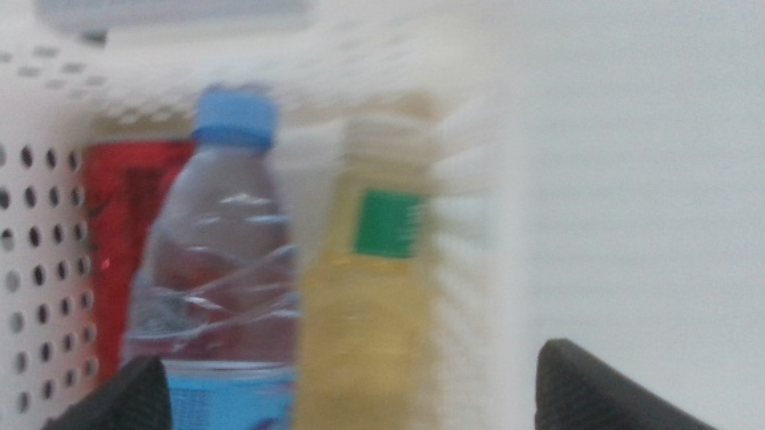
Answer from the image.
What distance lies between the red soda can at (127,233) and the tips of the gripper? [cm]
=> 17.6
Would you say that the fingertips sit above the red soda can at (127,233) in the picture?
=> no
